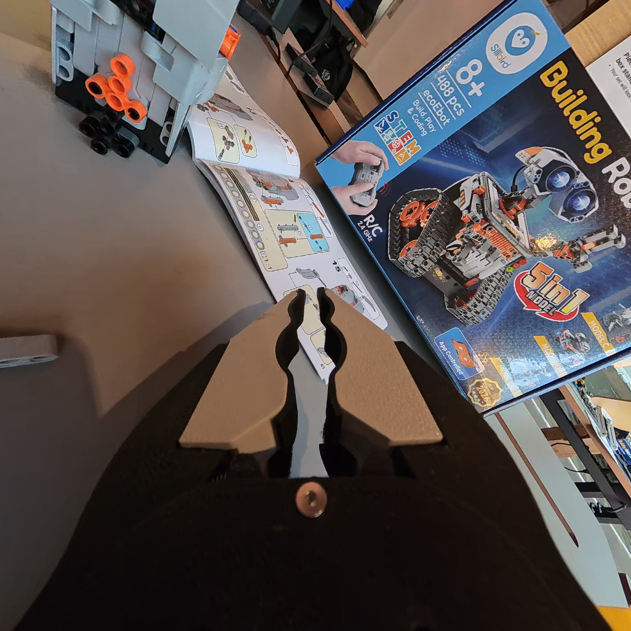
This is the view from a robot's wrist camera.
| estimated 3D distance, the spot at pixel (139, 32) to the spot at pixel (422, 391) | 7 inches |
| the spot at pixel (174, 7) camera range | 4 inches |
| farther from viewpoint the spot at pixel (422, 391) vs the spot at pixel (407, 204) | the spot at pixel (407, 204) |
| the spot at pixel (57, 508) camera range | 3 inches |
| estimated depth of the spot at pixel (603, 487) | 56 inches |
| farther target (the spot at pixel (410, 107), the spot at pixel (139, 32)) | the spot at pixel (410, 107) |
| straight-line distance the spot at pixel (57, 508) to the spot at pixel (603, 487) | 89 inches |
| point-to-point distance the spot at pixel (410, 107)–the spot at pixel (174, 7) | 9 inches |
